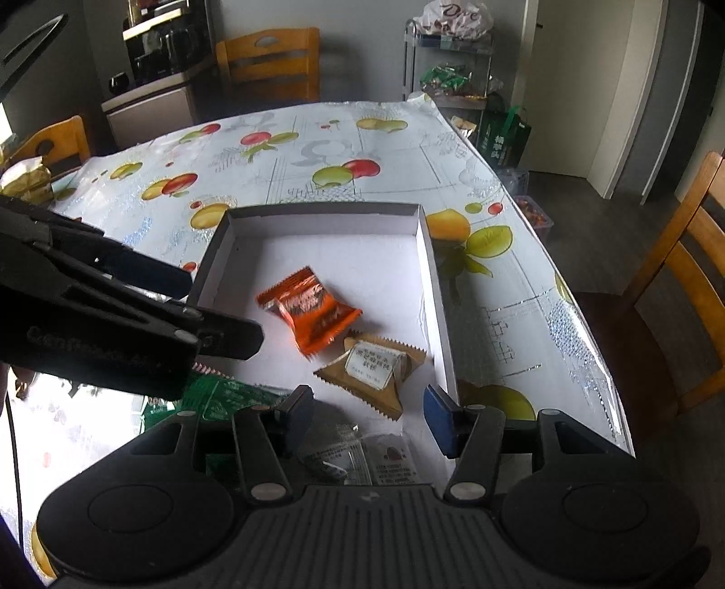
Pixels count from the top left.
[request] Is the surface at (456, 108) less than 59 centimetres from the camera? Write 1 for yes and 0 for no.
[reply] 0
